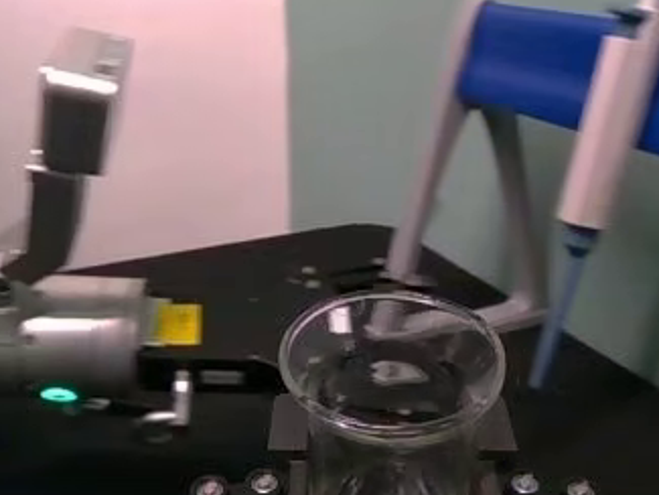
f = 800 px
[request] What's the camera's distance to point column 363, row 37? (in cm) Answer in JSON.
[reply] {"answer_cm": 90.1}
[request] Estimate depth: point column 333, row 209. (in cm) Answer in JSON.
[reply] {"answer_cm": 105.9}
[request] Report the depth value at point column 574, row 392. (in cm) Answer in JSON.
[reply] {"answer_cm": 58.4}
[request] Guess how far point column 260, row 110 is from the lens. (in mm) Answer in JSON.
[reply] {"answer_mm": 1125}
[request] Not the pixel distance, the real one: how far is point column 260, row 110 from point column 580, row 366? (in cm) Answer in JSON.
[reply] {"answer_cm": 65.0}
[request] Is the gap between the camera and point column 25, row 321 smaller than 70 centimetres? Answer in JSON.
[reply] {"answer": true}
